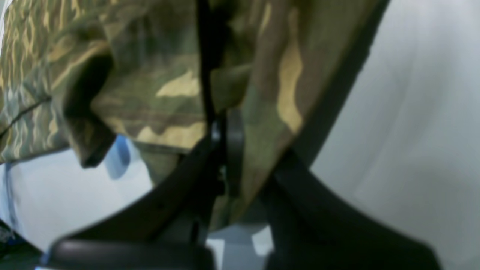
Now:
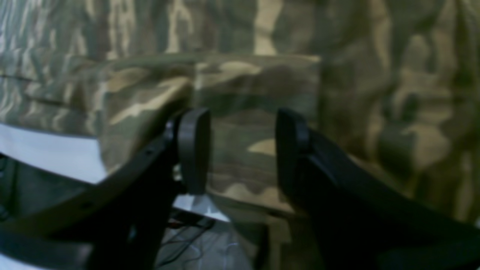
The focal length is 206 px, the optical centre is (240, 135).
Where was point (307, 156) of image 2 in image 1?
on the gripper
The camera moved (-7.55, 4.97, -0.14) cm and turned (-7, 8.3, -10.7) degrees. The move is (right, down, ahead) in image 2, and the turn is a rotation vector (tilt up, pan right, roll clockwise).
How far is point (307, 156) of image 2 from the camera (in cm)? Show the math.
Match in image 1: it moves with the camera, so can't triangulate
Depth ≈ 7.8 cm
